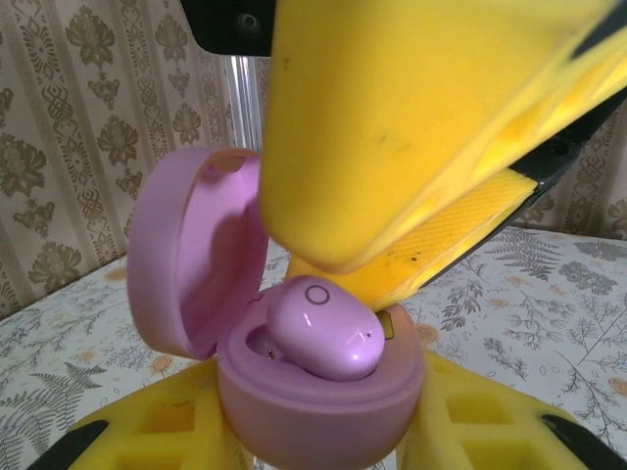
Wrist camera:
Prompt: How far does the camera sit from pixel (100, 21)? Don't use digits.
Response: five hundred four millimetres

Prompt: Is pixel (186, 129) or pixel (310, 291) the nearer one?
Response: pixel (310, 291)

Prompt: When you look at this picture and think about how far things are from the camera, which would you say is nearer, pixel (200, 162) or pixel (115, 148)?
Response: pixel (200, 162)

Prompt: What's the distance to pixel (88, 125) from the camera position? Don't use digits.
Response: five hundred eleven millimetres

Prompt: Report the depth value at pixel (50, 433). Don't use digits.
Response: two hundred ninety-six millimetres

